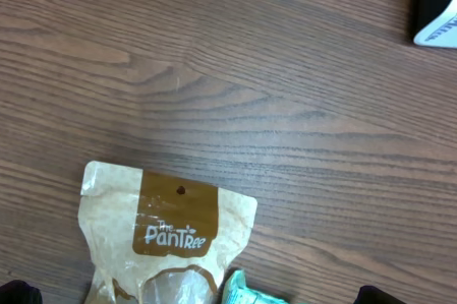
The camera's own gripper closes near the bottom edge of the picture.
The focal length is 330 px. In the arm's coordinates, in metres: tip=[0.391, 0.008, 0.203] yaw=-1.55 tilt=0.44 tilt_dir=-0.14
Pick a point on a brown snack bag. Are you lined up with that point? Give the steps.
Brown snack bag: pixel (166, 224)
Spot straight below the gripper: (176, 224)
Offset right in the picture ~ -0.008 m
Offset up in the picture ~ 0.000 m
Picture right, in the arm's axes = (cos(yaw), sin(yaw)) = (cos(-1.55), sin(-1.55)) = (0.021, -1.000)
Picture up, in the arm's axes = (-sin(yaw), cos(yaw)) = (1.000, 0.021)
Move = offset right * picture right + offset up * picture up = -0.008 * (0.021, -1.000) + 0.000 * (1.000, 0.021) = (0.000, 0.008) m
Target = tip + move = (0.391, 0.008) + (0.000, 0.008) = (0.391, 0.016) m
Length of the move = sqrt(0.000**2 + 0.008**2) = 0.008 m
Lined up (within 0.02 m)? 0.008 < 0.02, so yes
